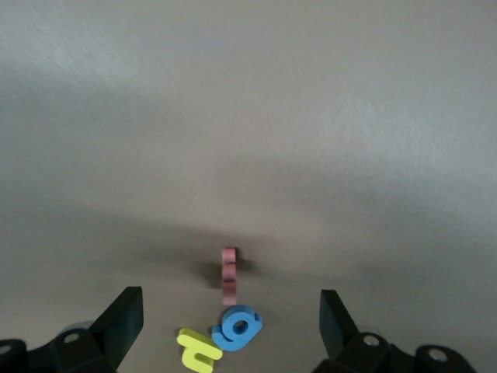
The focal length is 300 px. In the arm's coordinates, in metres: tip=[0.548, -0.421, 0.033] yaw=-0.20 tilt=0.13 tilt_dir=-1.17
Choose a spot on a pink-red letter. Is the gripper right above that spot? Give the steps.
Pink-red letter: at (229, 273)
Where the gripper would land: (231, 285)
Offset right in the picture ~ -0.001 m
Offset up in the picture ~ 0.006 m
Picture right, in the arm's axes = (cos(yaw), sin(yaw)) = (cos(-0.20), sin(-0.20)) = (0.980, -0.199)
Picture up, in the arm's axes = (-sin(yaw), cos(yaw)) = (0.199, 0.980)
Move = offset right * picture right + offset up * picture up = -0.001 * (0.980, -0.199) + 0.006 * (0.199, 0.980) = (0.000, 0.006) m
New position = tip + move = (0.548, -0.421) + (0.000, 0.006) = (0.548, -0.415) m
Distance to move = sqrt(0.000**2 + 0.006**2) = 0.006 m
Lined up (within 0.02 m)? 0.006 < 0.02, so yes
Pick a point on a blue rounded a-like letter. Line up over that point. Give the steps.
Blue rounded a-like letter: at (236, 327)
Where the gripper would land: (231, 285)
Offset right in the picture ~ 0.003 m
Offset up in the picture ~ -0.043 m
Picture right, in the arm's axes = (cos(yaw), sin(yaw)) = (cos(-0.20), sin(-0.20)) = (0.980, -0.199)
Picture up, in the arm's axes = (-sin(yaw), cos(yaw)) = (0.199, 0.980)
Move = offset right * picture right + offset up * picture up = 0.003 * (0.980, -0.199) + (-0.043) * (0.199, 0.980) = (-0.006, -0.043) m
New position = tip + move = (0.548, -0.421) + (-0.006, -0.043) = (0.542, -0.464) m
Distance to move = sqrt((-0.006)**2 + (-0.043)**2) = 0.043 m
Lined up before moving (within 0.02 m)? 0.043 >= 0.02, so no
